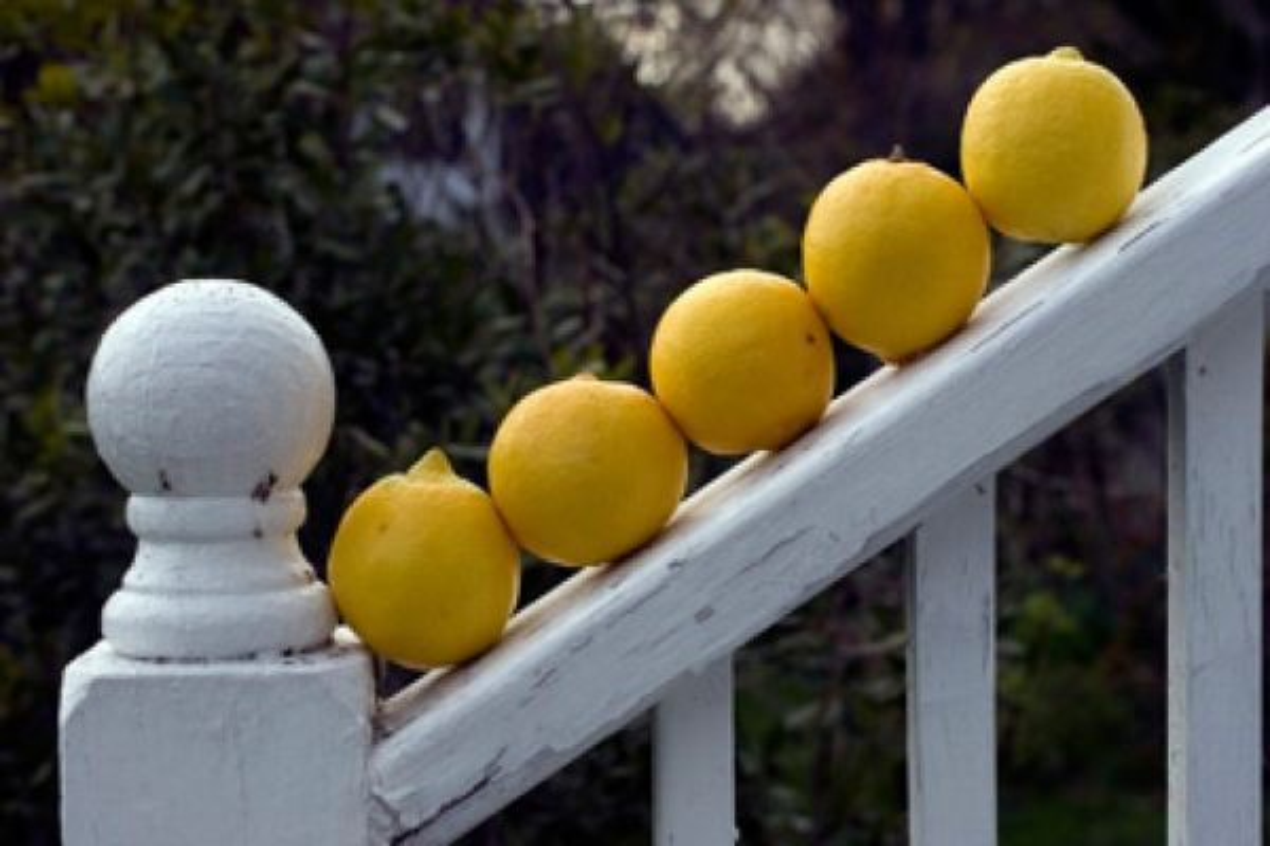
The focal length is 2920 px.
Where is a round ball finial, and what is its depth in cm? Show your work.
Pixel: (214, 470)
Opposite edges: (206, 280), (219, 656)
Size in pixels = √((219 - 206)² + (656 - 280)²) = 376 px
Real size ≈ 13.0 cm
Depth = focal length × real size / size in pixels = 2920 × 13.0 / 376 = 101.0 cm
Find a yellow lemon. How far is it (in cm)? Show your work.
Pixel: (424, 567)
Opposite edges: (411, 468), (443, 665)
Size in pixels = √((443 - 411)² + (665 - 468)²) = 200 px
Real size ≈ 7.0 cm
Depth = focal length × real size / size in pixels = 2920 × 7.0 / 200 = 102.2 cm
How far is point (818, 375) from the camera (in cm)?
104.2
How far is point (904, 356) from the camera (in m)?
1.05
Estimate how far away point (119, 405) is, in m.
1.01
